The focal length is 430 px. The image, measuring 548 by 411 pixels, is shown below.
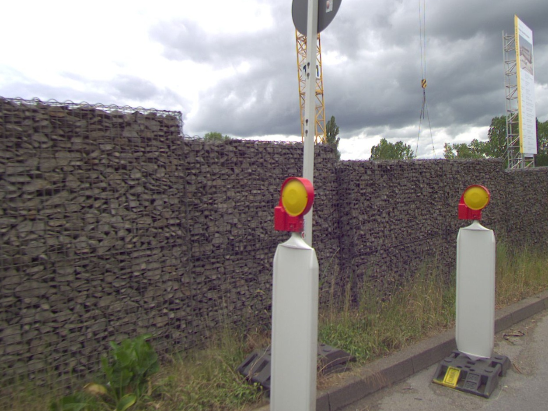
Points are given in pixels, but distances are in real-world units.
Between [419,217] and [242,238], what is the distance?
2626 mm

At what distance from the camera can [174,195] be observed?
343 cm

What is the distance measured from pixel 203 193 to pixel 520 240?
6191mm

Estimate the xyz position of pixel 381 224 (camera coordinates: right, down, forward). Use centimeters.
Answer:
(128, 22, 510)

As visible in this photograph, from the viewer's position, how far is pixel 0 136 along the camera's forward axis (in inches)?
107

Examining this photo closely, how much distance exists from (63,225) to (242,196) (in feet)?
5.23

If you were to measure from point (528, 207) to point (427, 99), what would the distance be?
41.2 metres

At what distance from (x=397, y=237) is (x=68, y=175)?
3.75 m

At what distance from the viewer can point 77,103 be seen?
3.02 meters

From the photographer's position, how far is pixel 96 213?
10.1 feet

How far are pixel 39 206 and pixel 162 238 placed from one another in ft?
2.87

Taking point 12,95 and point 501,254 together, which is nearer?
point 12,95

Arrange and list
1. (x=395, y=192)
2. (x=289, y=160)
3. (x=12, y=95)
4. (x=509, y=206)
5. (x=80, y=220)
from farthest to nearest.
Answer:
(x=509, y=206) → (x=395, y=192) → (x=289, y=160) → (x=80, y=220) → (x=12, y=95)

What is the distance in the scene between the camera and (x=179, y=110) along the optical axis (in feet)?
11.4

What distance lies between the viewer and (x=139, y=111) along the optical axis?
331 centimetres

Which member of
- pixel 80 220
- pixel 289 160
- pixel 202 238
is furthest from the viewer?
pixel 289 160

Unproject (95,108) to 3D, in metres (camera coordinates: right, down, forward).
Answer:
(-1.35, -0.71, 3.34)

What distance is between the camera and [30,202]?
2839 millimetres

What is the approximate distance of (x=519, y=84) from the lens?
17.1m

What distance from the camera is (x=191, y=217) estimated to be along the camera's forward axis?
3746 mm

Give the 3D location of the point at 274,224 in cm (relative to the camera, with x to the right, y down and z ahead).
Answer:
(0, 18, 430)

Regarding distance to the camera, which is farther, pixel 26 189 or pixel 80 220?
pixel 80 220
